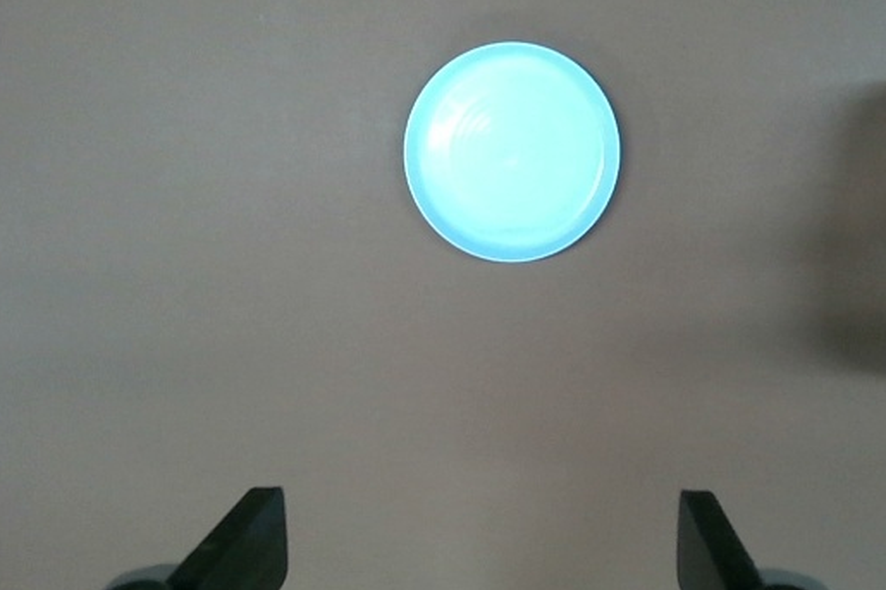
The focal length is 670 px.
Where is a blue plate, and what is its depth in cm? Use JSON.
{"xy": [511, 147], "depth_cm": 58.0}
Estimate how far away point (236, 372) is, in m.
0.64
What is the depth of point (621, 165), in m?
0.58
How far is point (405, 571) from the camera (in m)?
0.66
